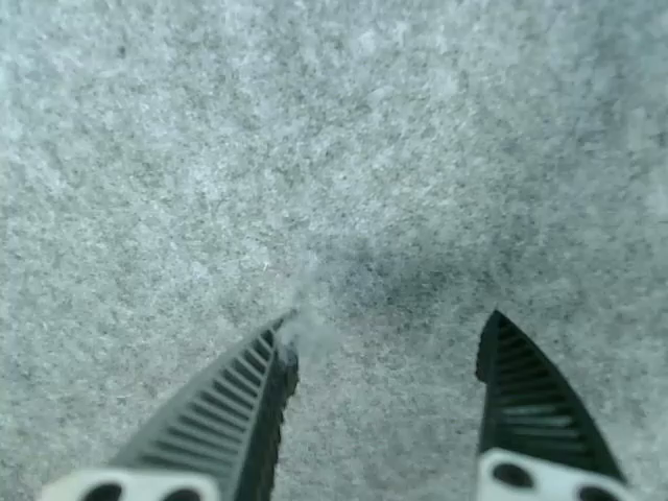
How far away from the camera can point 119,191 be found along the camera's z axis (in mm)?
135

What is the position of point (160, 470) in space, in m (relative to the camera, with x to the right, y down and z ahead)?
(-0.027, 0.034, 0.074)

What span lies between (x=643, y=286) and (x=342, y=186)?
3.88 inches

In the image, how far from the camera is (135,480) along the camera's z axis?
0.070 meters

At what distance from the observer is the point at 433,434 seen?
0.181m

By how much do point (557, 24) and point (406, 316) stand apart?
0.298ft

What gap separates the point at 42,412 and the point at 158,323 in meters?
0.067

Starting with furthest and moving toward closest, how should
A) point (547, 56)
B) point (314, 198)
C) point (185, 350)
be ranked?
point (185, 350), point (314, 198), point (547, 56)

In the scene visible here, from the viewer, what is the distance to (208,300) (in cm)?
15.3

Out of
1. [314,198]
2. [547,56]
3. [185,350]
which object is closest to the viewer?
[547,56]

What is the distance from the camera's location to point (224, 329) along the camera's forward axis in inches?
6.23

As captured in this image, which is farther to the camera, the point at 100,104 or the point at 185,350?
the point at 185,350

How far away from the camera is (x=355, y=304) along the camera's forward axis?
0.499 ft

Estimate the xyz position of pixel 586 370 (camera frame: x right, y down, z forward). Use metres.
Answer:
(0.087, 0.040, 0.163)

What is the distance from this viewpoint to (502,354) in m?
0.105

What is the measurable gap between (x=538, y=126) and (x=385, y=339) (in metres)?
0.080

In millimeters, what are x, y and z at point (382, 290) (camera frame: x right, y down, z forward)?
(16, 12, 149)

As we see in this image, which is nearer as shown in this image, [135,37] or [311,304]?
[135,37]

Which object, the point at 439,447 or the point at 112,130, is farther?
the point at 439,447

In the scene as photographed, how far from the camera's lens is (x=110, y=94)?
12.2 centimetres

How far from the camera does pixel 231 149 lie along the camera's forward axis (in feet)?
0.420

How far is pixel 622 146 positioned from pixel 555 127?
0.064 ft

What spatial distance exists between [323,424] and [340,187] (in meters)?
0.096
